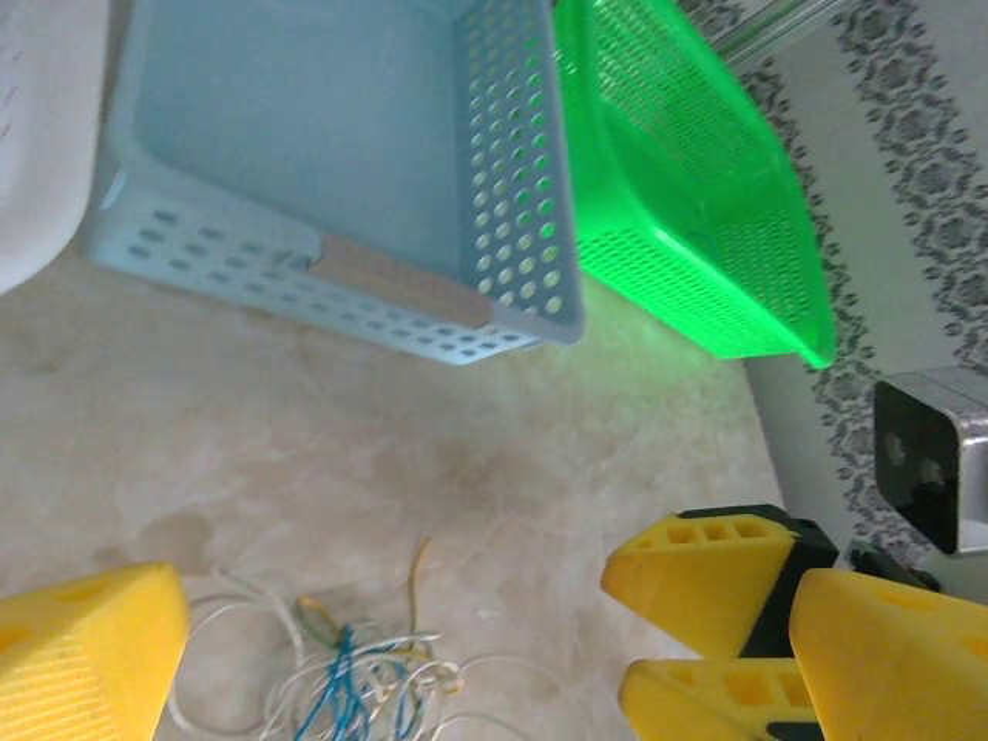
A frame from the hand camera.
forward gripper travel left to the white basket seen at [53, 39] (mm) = 89
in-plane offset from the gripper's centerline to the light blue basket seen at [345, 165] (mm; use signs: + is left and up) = (+78, +30)
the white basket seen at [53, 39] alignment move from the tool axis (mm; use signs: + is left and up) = (+101, +81)
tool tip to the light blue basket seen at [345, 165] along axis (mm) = 274
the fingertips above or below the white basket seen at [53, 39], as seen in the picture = below
